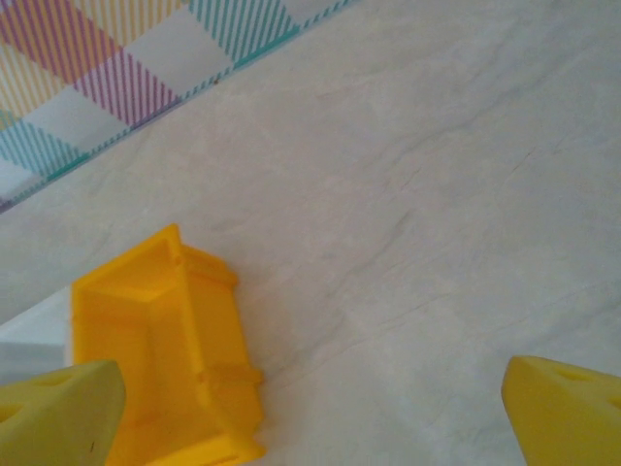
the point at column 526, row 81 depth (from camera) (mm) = 297
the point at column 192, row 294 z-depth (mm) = 280
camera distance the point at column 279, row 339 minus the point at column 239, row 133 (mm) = -94
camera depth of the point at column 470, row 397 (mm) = 249
